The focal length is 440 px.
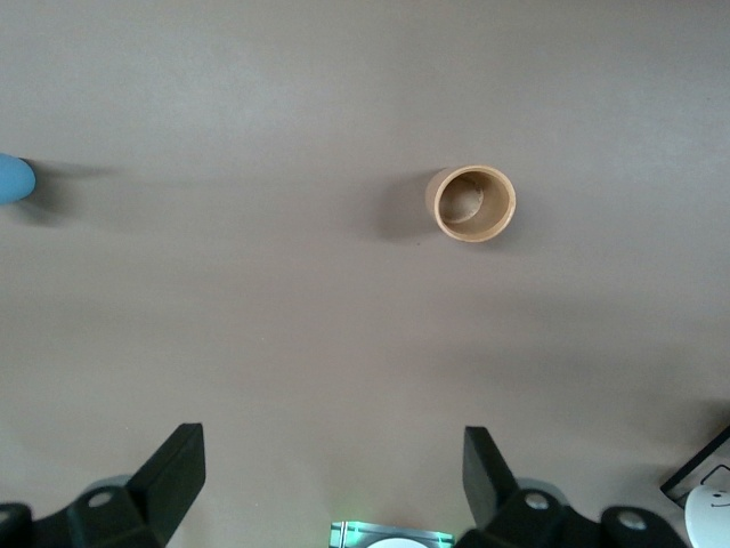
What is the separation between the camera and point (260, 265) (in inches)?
23.96

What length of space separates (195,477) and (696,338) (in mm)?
694

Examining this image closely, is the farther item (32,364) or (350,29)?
(32,364)

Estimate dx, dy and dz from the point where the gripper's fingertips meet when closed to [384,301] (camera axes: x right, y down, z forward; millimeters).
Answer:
(34, -23, 450)

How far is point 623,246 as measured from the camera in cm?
58.3

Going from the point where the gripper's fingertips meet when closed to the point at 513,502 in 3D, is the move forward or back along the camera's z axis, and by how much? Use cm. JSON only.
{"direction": "back", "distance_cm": 5.8}

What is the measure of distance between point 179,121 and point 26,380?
18.25 inches

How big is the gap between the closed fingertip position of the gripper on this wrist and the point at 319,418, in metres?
0.525

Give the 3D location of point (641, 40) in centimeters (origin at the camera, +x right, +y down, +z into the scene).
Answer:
(32.8, -28.2, 52.3)

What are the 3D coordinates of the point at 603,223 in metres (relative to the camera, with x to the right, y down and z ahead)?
(0.310, -0.069, 0.577)

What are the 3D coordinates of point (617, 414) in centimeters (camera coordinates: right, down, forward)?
(36.6, 20.4, 64.1)

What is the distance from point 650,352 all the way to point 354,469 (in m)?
0.466

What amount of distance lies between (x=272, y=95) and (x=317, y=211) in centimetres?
15.6

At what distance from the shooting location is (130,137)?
57.4 cm

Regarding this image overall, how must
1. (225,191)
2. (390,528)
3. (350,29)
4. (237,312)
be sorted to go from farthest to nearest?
(390,528), (237,312), (225,191), (350,29)

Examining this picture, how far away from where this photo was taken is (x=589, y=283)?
59.7cm

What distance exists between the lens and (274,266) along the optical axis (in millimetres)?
608

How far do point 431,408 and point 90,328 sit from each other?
0.514 m

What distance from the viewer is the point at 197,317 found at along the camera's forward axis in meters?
0.630

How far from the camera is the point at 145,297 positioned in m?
0.626

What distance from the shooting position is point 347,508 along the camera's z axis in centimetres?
69.9

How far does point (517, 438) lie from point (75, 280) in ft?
2.242

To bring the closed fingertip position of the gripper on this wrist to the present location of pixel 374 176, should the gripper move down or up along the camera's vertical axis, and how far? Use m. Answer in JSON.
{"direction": "up", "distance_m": 0.189}

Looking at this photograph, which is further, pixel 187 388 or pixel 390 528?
pixel 390 528

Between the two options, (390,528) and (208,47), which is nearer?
(208,47)

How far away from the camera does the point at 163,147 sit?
575mm

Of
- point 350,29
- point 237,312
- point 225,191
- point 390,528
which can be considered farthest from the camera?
point 390,528
